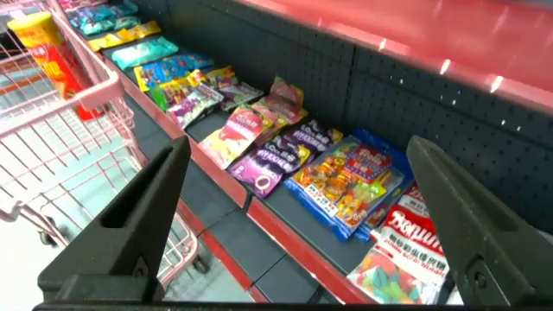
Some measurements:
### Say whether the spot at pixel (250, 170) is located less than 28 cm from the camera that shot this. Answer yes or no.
no

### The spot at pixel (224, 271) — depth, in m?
Close to 0.992 m.

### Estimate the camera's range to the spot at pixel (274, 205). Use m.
0.560 m, roughly.

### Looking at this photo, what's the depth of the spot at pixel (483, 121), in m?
Close to 0.471 m.

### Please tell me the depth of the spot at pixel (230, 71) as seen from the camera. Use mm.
I'd say 935 mm.

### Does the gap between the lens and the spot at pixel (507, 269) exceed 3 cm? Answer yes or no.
yes

